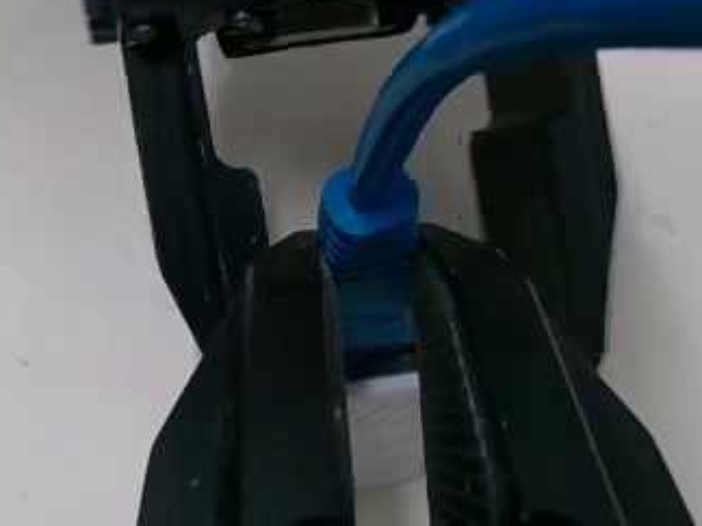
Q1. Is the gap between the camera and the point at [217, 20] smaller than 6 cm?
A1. No

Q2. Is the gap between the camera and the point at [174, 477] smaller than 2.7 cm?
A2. No

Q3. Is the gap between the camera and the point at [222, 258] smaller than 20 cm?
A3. Yes

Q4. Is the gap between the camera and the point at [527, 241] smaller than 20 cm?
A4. Yes

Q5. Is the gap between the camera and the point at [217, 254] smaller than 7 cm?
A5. No

